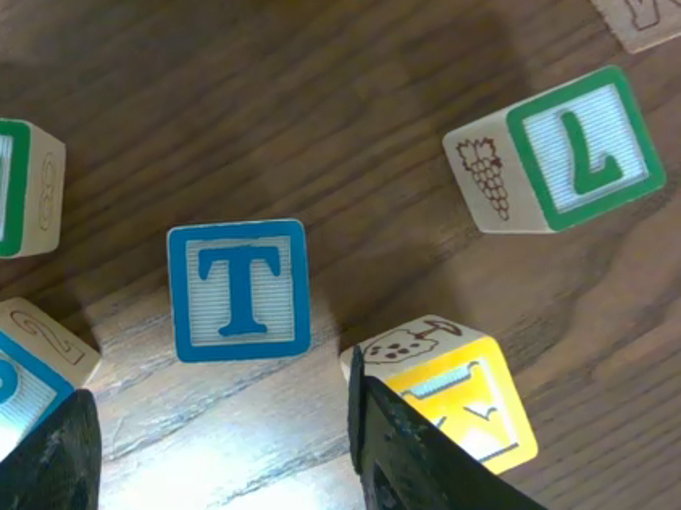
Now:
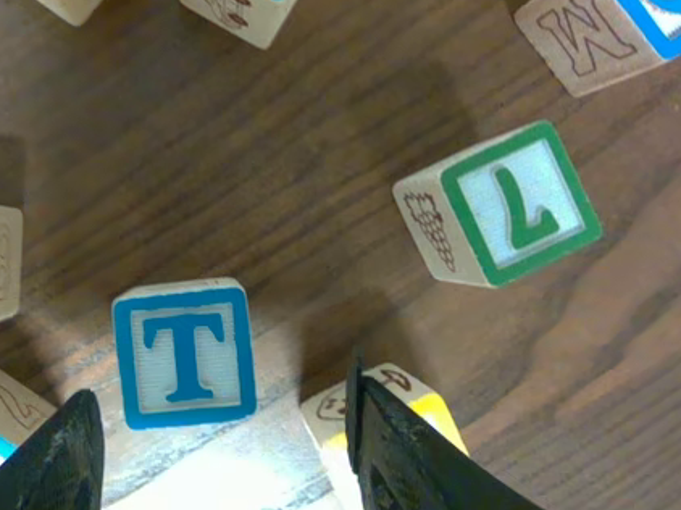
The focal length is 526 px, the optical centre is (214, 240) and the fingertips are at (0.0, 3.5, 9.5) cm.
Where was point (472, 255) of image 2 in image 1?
[532, 199]
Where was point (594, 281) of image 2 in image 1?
[640, 241]
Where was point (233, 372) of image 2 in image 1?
[288, 307]
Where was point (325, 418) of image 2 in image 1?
[372, 362]
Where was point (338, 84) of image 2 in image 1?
[392, 29]
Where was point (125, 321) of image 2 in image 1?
[179, 251]
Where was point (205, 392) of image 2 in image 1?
[259, 327]
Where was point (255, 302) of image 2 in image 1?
[308, 241]
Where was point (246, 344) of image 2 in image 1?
[302, 279]
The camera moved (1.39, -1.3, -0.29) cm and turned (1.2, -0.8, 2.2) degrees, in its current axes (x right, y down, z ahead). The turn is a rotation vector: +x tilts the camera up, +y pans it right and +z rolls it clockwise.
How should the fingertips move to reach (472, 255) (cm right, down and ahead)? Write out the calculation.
In image 1: (532, 199)
Lens distortion: small
Corrected for the turn = (532, 199) rotated by (-1.2, 0.8, -2.2) degrees = (540, 197)
Shift in x = 540 - 472 = 68 px
Pixels from centre = 540 - 214 = 326 px
Depth = (focal length × move right - pixels from centre × move ahead) / shift = (526 × 1.39 - 326 × (-0.29)) / 68 = (731.14 - (-94.54)) / 68 = 825.68 / 68 = 12.1 cm
Right of the camera = (x - centre x) × depth / focal length = (472 - 214) × 12.1 / 526 = 5.9 cm
Down from the camera = (y - centre y) × depth / focal length = (255 - 240) × 12.1 / 526 = 0.3 cm
From the fingertips = (right, down, depth) - fingertips = (5.9, 0.3, 12.1) - (0.0, 3.5, 9.5) = (5.9, -3.2, 2.6) cm
Would the fingertips close on that exact spot? no
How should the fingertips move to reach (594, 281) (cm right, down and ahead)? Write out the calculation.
In image 1: (640, 241)
Lens distortion: small
Corrected for the turn = (640, 241) rotated by (-1.2, 0.8, -2.2) degrees = (652, 235)
Shift in x = 652 - 594 = 58 px
Pixels from centre = 652 - 214 = 438 px
Depth = (focal length × move right - pixels from centre × move ahead) / shift = (526 × 1.39 - 438 × (-0.29)) / 58 = (731.14 - (-127.02)) / 58 = 858.16 / 58 = 14.8 cm
Right of the camera ≈ 10.9 cm
Down from the camera ≈ 1.2 cm
From the fingertips = (right, down, depth) - fingertips = (10.9, 1.2, 14.8) - (0.0, 3.5, 9.5) = (10.9, -2.3, 5.3) cm
Would the fingertips close on that exact spot? no
